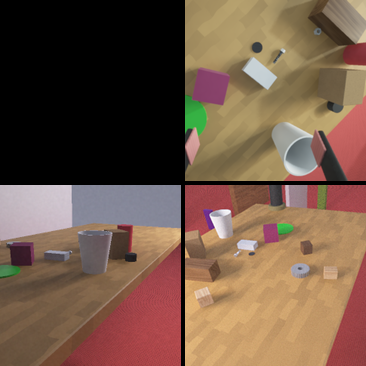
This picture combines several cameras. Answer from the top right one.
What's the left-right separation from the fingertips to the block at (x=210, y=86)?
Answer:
Left: 7.5 cm
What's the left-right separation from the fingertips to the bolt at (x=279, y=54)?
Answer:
Right: 4.8 cm
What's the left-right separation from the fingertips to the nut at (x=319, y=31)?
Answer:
Right: 13.5 cm
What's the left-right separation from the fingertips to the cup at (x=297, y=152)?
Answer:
Right: 9.1 cm
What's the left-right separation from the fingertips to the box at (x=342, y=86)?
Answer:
Right: 16.5 cm
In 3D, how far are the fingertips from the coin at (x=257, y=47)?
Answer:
Approximately 23.1 cm
